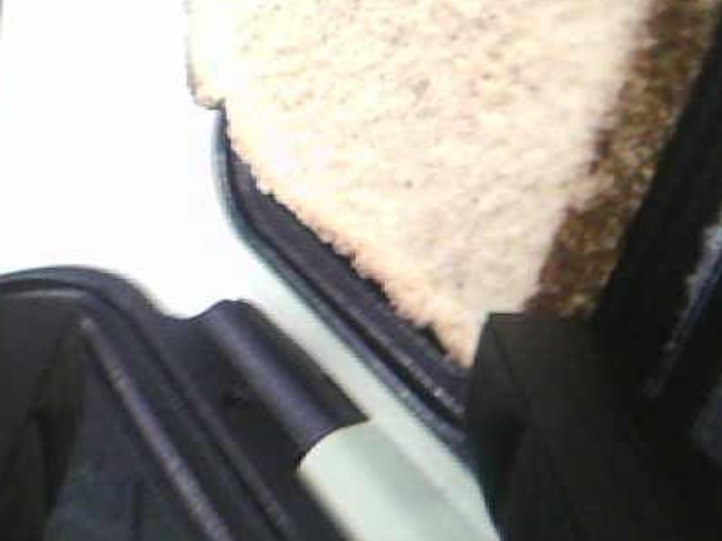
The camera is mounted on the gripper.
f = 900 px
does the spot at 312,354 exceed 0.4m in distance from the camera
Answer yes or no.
No
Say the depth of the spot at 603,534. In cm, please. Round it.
Roughly 8cm.
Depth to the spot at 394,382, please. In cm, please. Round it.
Somewhere near 19cm.
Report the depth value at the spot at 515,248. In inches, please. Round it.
About 6in.
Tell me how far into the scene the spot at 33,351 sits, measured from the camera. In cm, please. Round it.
Roughly 10cm.
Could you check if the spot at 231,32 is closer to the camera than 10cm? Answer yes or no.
No
